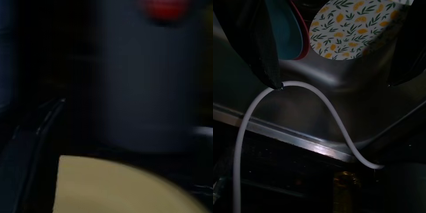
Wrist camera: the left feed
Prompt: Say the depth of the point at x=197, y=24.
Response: The depth is 34.7 cm.

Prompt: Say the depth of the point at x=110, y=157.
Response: The depth is 36.9 cm.

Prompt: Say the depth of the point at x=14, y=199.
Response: The depth is 7.0 cm.

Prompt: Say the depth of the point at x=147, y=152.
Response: The depth is 38.3 cm.

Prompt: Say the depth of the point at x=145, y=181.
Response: The depth is 30.1 cm.

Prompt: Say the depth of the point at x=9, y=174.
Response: The depth is 7.4 cm.

